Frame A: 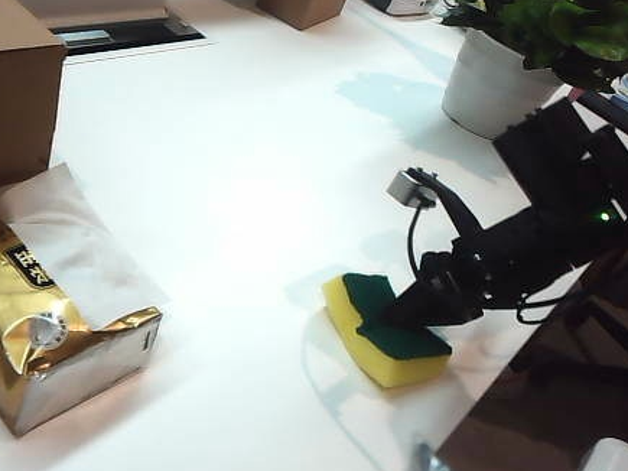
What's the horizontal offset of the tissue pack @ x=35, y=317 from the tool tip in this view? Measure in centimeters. left: 11.5
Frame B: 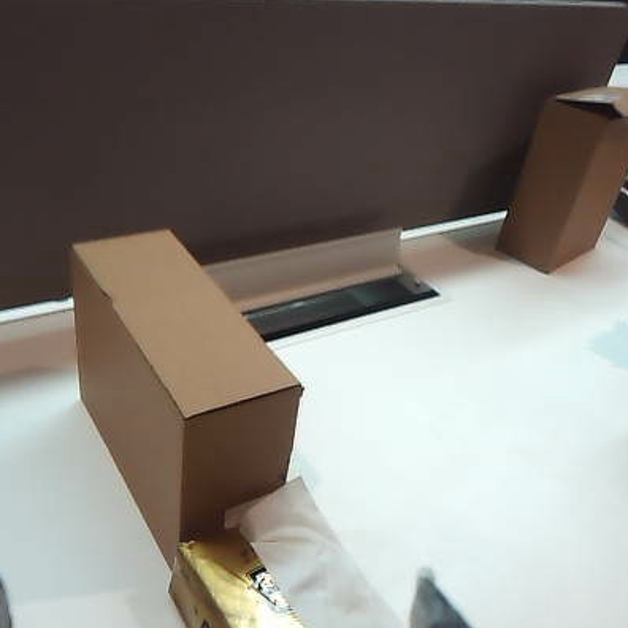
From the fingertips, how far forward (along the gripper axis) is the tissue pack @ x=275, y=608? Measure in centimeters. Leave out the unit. 26.0
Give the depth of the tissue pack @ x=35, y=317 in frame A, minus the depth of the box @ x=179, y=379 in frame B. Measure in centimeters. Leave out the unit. -10.3
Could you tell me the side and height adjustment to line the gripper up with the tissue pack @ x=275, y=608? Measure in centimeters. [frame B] right: 0.4, then down: 32.1
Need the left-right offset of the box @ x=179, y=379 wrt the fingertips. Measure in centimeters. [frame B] left: 6.1
